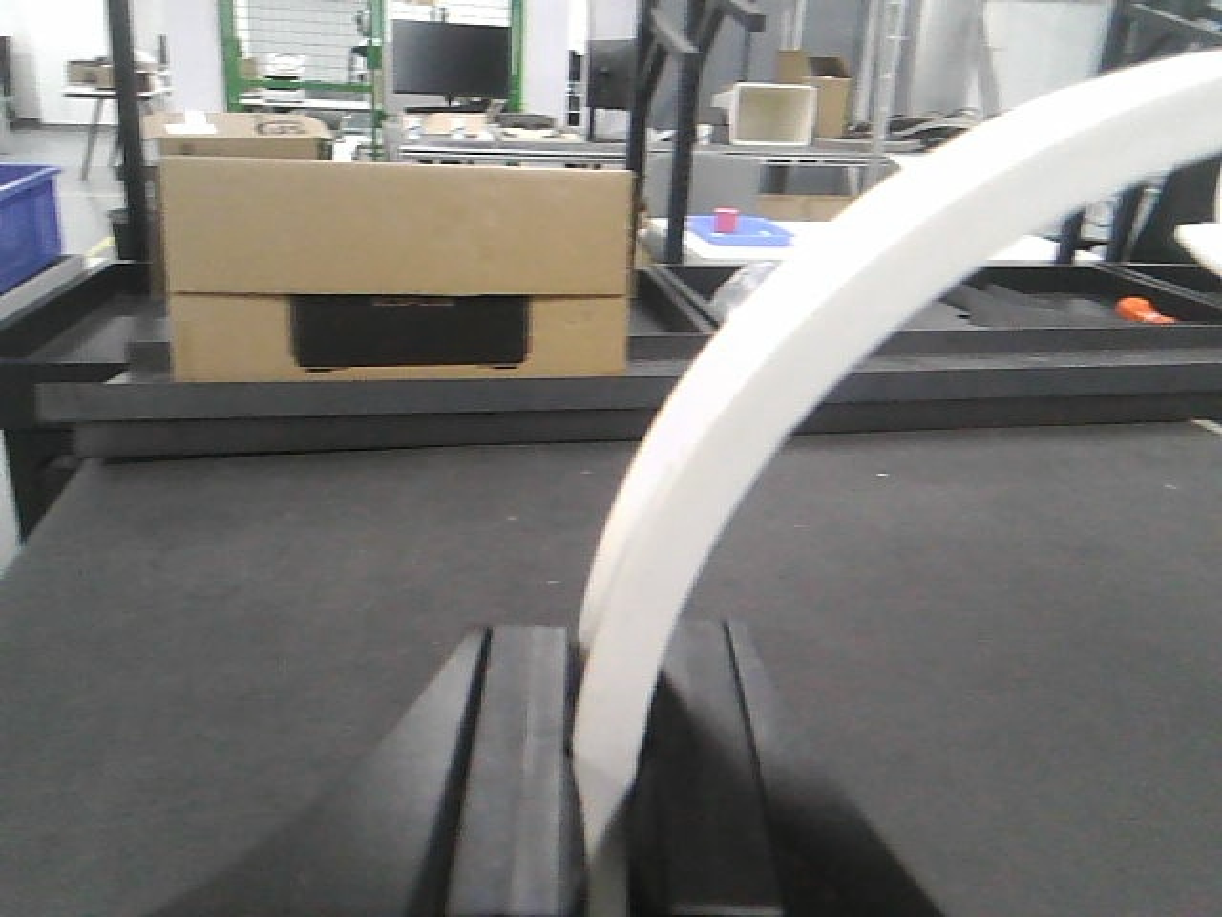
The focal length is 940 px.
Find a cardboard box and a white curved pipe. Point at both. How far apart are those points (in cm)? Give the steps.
Cardboard box: pixel (270, 237), depth ≈ 90.5 cm
White curved pipe: pixel (1083, 142), depth ≈ 8.0 cm
Difference in the image plane ≈ 37.4 cm
Depth difference = 90.5 - 8.0 = 82.5 cm
Straight-line distance = sqrt(difference in the image plane^2 + depth difference^2) = sqrt(37.4^2 + 82.5^2) = 90.6 cm
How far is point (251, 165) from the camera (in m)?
0.857
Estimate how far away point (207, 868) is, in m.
0.496
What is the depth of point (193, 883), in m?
0.486
